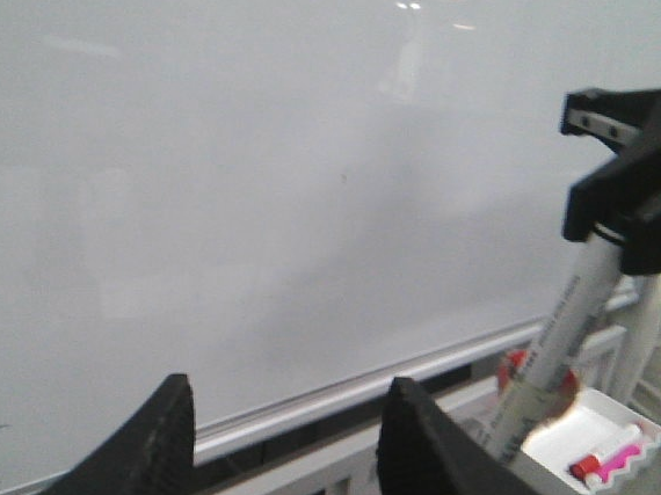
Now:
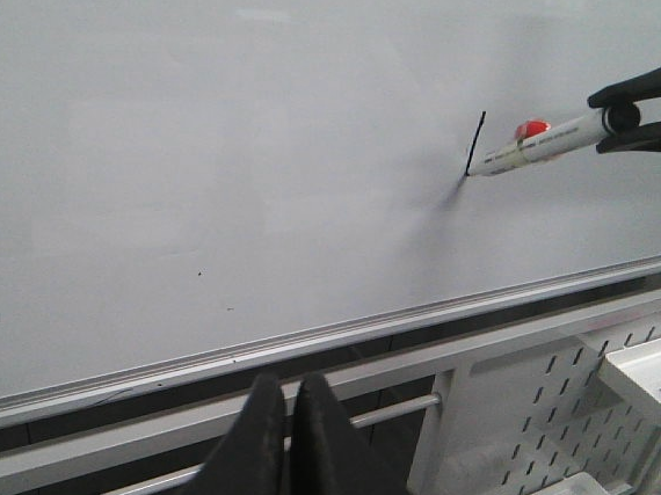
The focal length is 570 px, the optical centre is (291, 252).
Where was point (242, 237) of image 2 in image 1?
[19, 303]
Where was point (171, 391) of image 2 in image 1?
out of view
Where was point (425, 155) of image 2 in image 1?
[293, 186]
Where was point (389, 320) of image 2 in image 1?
[262, 419]
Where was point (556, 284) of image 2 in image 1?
[451, 354]
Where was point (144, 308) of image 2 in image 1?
out of view
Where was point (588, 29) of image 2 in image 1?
[463, 45]
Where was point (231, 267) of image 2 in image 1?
[1, 356]
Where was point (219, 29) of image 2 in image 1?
out of view
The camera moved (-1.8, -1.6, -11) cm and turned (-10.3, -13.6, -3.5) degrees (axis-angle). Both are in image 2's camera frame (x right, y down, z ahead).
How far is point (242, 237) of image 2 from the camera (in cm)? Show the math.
In image 1: (19, 303)
Lens distortion: small
Without the rotation = (19, 303) rotated by (10.3, 13.6, 3.5) degrees = (171, 188)
Parallax in x = 171 - 242 = -71 px
Pixels from centre = 171 - 291 = -120 px
Depth = (focal length * move right - pixels from centre * move ahead) / parallax = (570 * (-1.8) - (-120) * (-11)) / (-71) = (-1026 - 1320) / (-71) = -2346 / (-71) = 33.0 cm
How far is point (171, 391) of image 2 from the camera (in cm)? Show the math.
In image 1: out of view, so can't triangulate
Depth ≈ 37.1 cm
